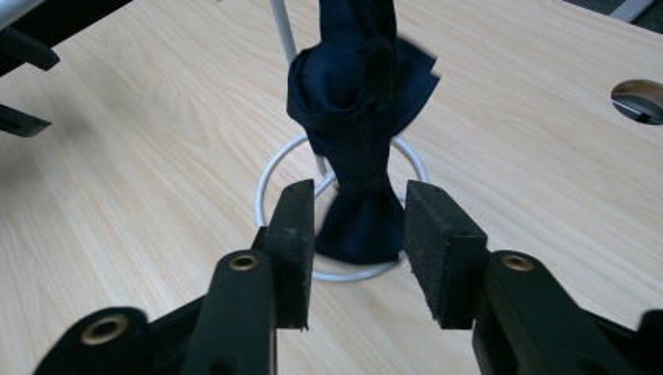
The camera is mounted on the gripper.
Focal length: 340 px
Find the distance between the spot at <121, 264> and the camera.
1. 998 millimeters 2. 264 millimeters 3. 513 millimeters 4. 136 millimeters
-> 2. 264 millimeters
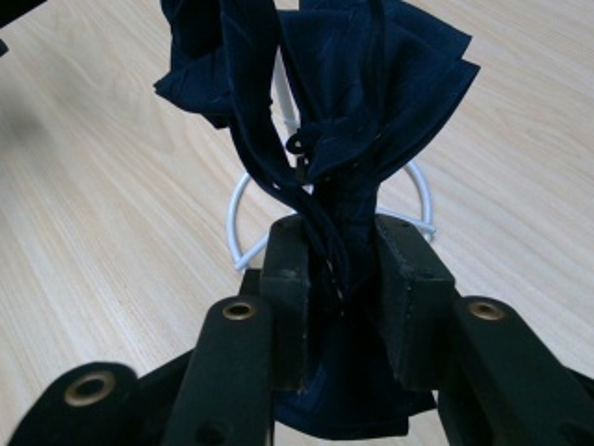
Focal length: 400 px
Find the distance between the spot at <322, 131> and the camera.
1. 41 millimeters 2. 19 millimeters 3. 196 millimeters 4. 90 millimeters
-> 4. 90 millimeters
